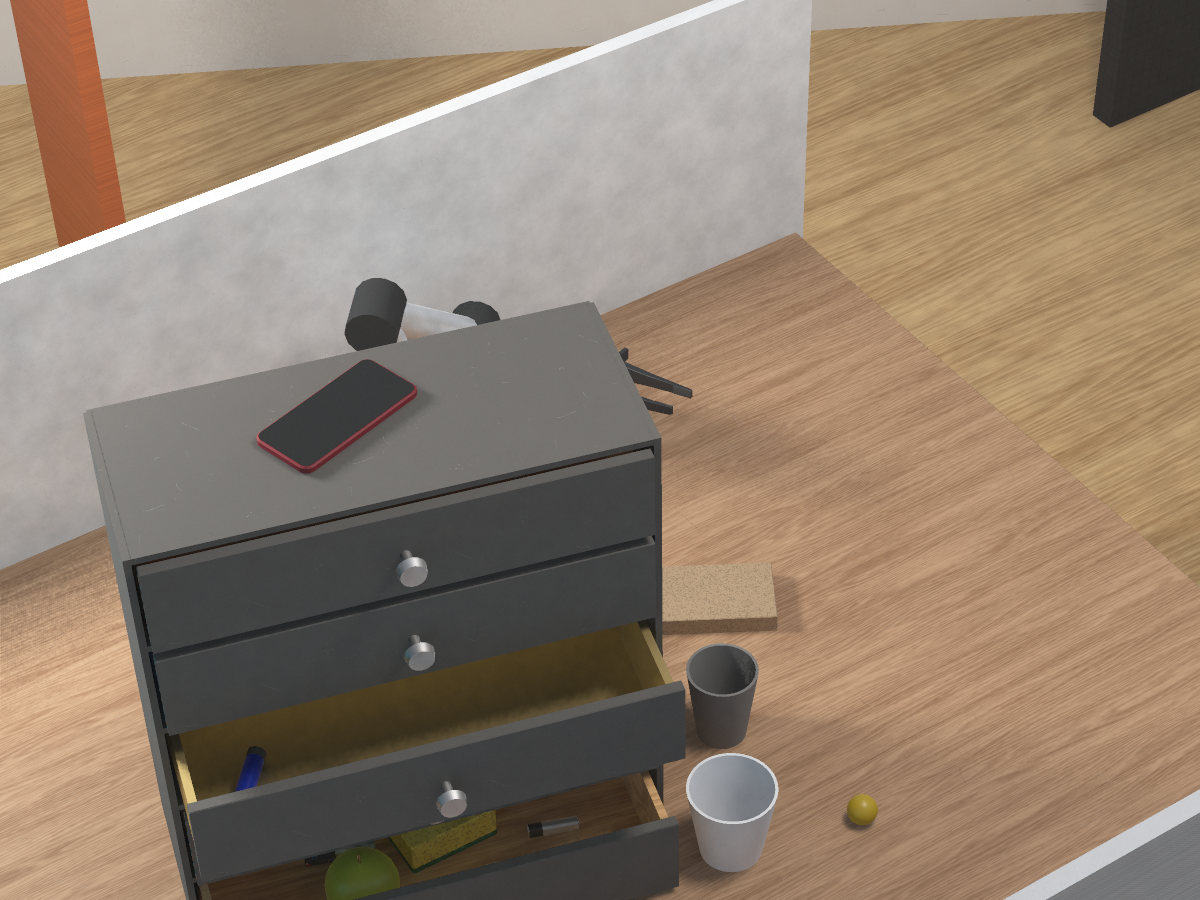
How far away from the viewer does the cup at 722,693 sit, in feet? From the lens, the cup at 722,693 is about 9.2 ft away.
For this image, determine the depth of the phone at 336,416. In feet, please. In camera coordinates, the phone at 336,416 has a depth of 7.7 ft.
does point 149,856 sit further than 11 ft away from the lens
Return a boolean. false
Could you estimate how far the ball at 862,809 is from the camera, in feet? Measured from the camera, the ball at 862,809 is 8.8 ft away.
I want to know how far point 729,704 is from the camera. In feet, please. Measured from the camera, point 729,704 is 8.9 ft away.
